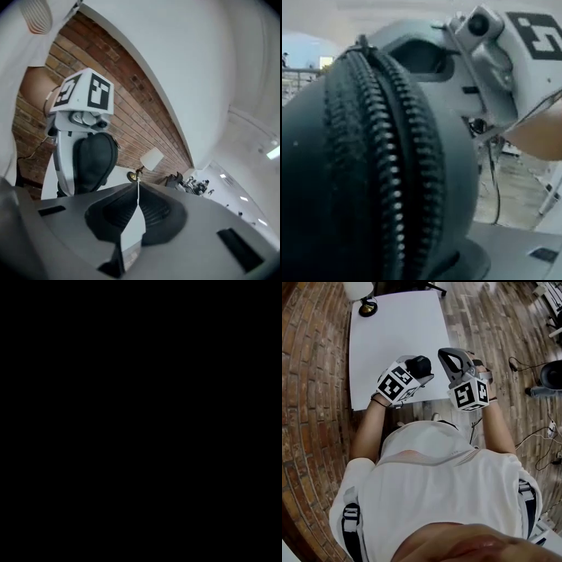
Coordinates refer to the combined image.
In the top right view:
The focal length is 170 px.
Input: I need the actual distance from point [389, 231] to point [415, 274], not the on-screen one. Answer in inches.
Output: ~1.3 inches
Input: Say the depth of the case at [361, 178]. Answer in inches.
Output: ~2.7 inches
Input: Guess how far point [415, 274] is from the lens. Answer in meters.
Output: ~0.082 meters
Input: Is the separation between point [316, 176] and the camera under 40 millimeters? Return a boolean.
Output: False
